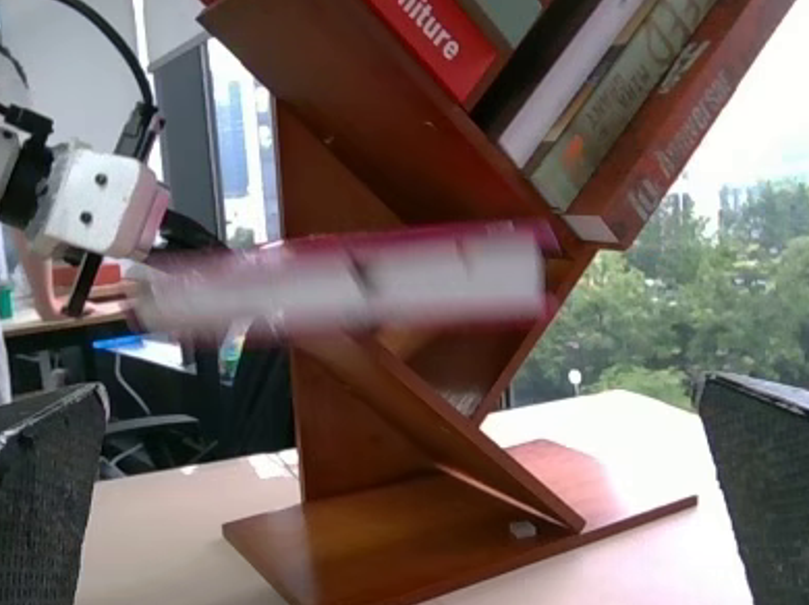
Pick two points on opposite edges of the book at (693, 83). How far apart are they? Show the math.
True size ~ 3.7 cm
Endpoints: (673, 69), (724, 105)
Apparent size = sqrt((724 - 673)**2 + (105 - 69)**2) = 62 px
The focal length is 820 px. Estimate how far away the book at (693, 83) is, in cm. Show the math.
Depth = focal length * true size / apparent size = 820 * 3.7 / 62 = 48.9 cm
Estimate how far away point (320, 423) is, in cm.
58.2
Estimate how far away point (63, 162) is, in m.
0.42
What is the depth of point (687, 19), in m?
0.51
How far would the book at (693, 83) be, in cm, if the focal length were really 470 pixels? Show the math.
Depth = focal length * true size / apparent size = 470 * 3.7 / 62 = 28.0 cm
